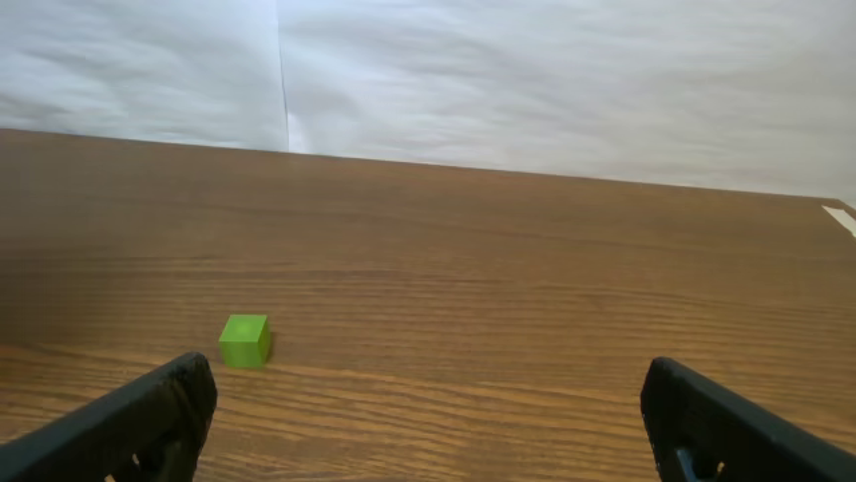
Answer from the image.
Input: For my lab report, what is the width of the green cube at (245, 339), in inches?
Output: About 1.3 in.
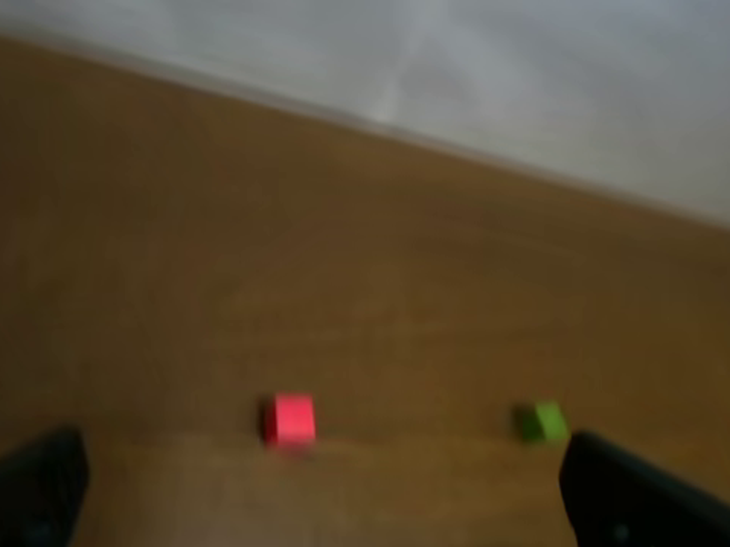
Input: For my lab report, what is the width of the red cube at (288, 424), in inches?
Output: About 1.3 in.
